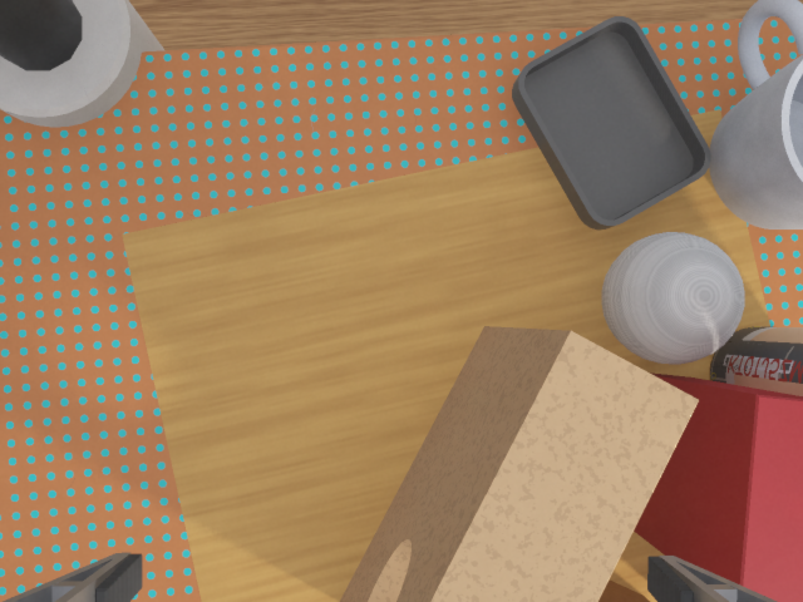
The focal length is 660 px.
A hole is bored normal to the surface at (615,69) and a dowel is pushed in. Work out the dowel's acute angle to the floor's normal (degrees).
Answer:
0
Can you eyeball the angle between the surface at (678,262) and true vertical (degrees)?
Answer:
56
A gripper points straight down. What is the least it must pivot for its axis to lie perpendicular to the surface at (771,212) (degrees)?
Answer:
85
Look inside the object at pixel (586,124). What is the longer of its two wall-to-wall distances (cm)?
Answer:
9.3
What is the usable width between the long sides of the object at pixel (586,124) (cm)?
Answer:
6.9
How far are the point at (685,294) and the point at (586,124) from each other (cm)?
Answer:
11.7
